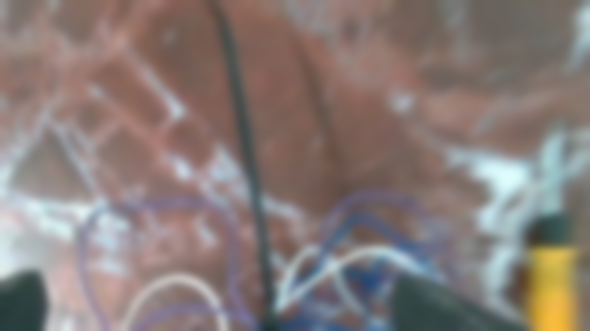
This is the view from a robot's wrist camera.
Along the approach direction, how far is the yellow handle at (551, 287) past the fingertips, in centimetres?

~6.0 centimetres.

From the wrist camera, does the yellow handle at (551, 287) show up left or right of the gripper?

Right.

